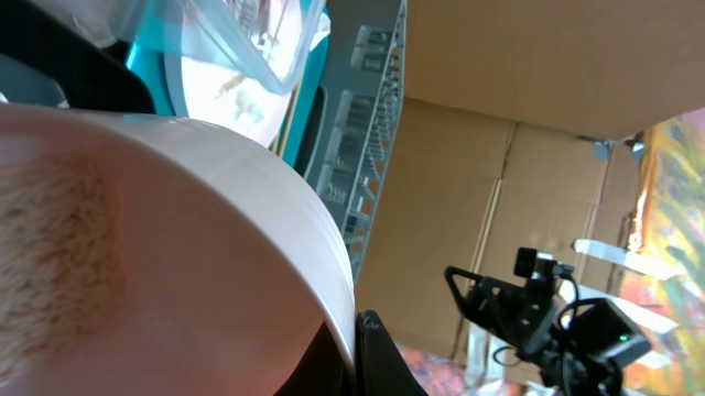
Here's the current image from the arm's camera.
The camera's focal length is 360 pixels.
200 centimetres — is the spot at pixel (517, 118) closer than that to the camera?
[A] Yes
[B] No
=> A
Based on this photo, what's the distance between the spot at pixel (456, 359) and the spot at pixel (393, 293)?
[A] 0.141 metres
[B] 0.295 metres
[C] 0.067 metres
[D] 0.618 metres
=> B
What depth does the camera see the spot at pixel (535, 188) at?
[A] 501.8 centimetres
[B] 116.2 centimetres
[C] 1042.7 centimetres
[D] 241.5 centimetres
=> B
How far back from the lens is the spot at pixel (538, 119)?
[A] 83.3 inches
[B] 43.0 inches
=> B
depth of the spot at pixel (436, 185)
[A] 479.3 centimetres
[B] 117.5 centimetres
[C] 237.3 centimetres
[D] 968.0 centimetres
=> B
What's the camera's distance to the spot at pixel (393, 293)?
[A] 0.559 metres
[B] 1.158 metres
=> B
